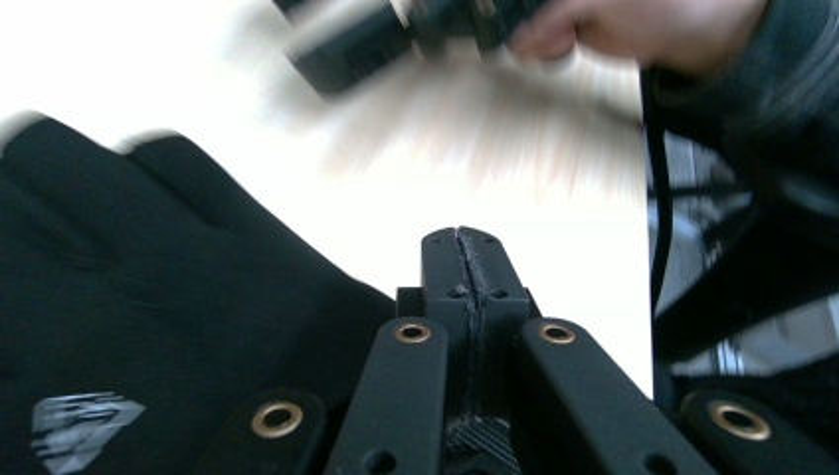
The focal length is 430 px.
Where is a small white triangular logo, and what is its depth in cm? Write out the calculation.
Location: (78, 420)
Opposite edges: (57, 398), (102, 445)
Apparent size = sqrt((102 - 57)^2 + (445 - 398)^2) = 65 px
True size: about 1.4 cm
Depth = focal length * true size / apparent size = 430 * 1.4 / 65 = 9.3 cm
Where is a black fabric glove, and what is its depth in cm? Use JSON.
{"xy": [177, 309], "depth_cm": 11.7}
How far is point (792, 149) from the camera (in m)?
0.237
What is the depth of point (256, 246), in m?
0.151
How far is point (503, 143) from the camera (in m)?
0.233
